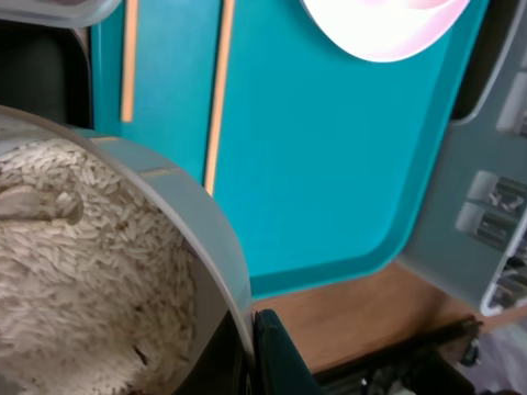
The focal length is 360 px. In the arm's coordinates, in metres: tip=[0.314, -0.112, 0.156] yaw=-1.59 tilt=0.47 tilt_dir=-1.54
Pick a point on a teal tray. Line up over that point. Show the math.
Teal tray: pixel (336, 119)
Going straight down, the gripper lands at: (223, 288)
Offset right in the picture ≈ 0.158 m
Offset up in the picture ≈ 0.009 m
Picture right, in the arm's axes = (cos(yaw), sin(yaw)) = (cos(-1.59), sin(-1.59)) = (-0.019, -1.000)
Picture up, in the arm's axes = (-sin(yaw), cos(yaw)) = (1.000, -0.019)
Move = offset right * picture right + offset up * picture up = 0.158 * (-0.019, -1.000) + 0.009 * (1.000, -0.019) = (0.006, -0.158) m
Goal = tip + move = (0.314, -0.112) + (0.006, -0.158) = (0.320, -0.270) m
Length of the move = sqrt(0.006^2 + (-0.158)^2) = 0.158 m
Already lined up (within 0.02 m)? 0.158 >= 0.02, so no
